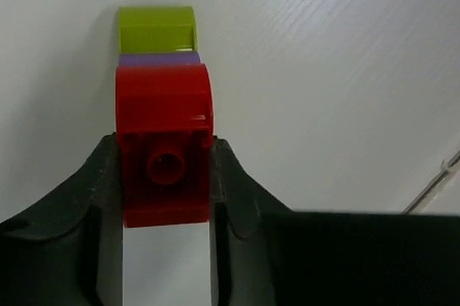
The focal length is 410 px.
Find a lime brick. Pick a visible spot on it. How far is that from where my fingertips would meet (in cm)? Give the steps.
Where the fingertips would meet: at (171, 146), depth: about 14.9 cm
Lime brick: at (156, 29), depth: about 16.3 cm
Ahead = object depth - fingertip depth = 16.3 - 14.9 = 1.4 cm
Right of the fingertips: about -0.7 cm
Down from the fingertips: about -4.5 cm
Straight-line distance = sqrt(ahead^2 + right^2 + down^2) = sqrt(1.4^2 + (-0.7)^2 + (-4.5)^2) = 4.8 cm
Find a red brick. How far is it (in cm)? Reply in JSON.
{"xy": [163, 121], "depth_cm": 13.1}
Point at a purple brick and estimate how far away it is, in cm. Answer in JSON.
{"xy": [157, 60], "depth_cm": 14.9}
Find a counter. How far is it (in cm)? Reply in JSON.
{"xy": [351, 3], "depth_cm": 18.8}
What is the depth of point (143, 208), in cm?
14.1
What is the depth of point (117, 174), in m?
0.108
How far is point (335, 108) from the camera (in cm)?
20.5
